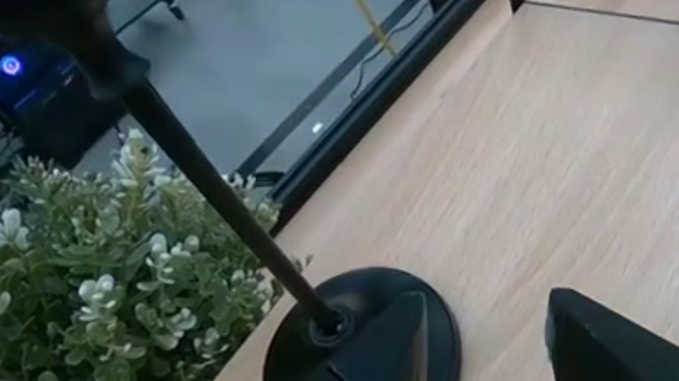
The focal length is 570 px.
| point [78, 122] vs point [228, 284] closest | Point [228, 284] |
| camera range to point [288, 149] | 6.3 ft |
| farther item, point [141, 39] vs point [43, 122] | Point [141, 39] |
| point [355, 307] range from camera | 0.6 ft |
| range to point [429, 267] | 0.7 ft |
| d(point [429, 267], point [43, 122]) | 7.5 ft |
